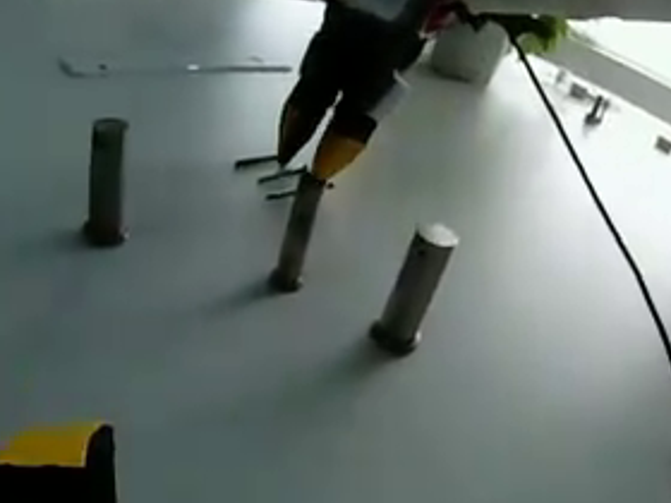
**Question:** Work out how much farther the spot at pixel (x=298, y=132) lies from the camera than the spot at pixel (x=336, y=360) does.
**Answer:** ~12.5 centimetres

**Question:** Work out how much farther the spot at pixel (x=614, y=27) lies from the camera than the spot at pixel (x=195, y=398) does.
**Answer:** ~188.7 centimetres

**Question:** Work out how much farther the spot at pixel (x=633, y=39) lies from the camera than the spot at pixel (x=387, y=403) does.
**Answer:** ~181.2 centimetres

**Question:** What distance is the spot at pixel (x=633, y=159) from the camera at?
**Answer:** ~82.0 centimetres

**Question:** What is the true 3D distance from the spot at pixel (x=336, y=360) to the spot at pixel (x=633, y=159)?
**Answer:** ~83.4 centimetres

